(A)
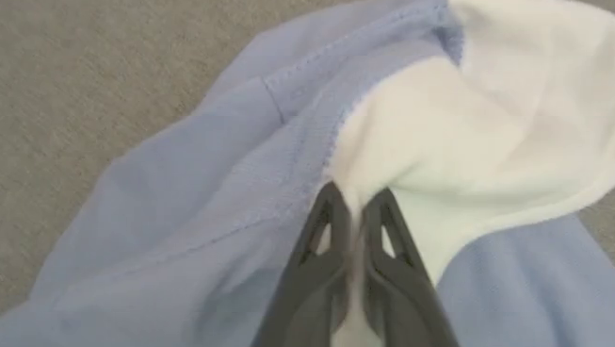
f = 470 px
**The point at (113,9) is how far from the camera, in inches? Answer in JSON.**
{"estimate_in": 9.1}

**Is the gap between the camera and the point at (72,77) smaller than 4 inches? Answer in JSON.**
{"estimate": false}

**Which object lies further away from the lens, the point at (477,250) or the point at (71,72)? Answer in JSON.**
{"estimate": "point at (71,72)"}

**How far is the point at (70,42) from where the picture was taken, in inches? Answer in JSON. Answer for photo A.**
{"estimate_in": 9.1}

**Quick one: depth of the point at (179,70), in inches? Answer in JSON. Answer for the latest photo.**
{"estimate_in": 8.7}

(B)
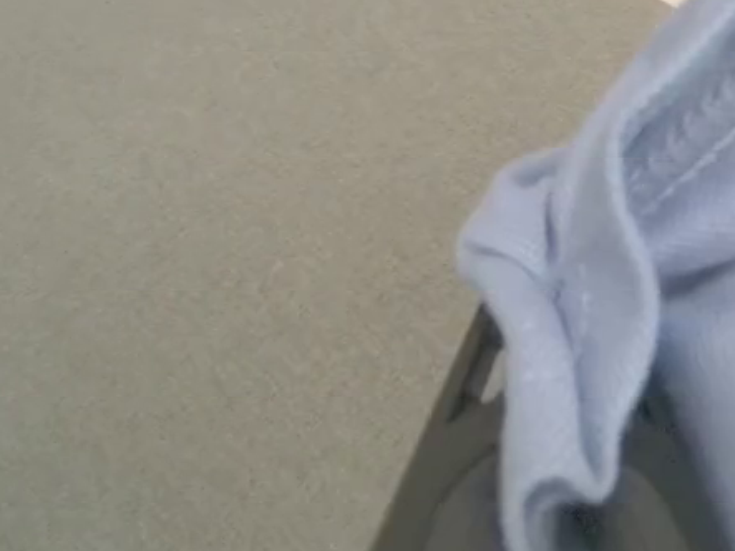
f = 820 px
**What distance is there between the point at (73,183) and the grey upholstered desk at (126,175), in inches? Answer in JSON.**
{"estimate_in": 1.0}

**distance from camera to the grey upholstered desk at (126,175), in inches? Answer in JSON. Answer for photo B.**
{"estimate_in": 16.7}

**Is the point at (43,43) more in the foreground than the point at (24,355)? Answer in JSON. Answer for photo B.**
{"estimate": false}

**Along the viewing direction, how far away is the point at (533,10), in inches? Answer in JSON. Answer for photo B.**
{"estimate_in": 17.6}

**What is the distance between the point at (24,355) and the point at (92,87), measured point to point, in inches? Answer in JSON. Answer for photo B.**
{"estimate_in": 6.2}

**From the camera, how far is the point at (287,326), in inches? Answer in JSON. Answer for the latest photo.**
{"estimate_in": 14.2}

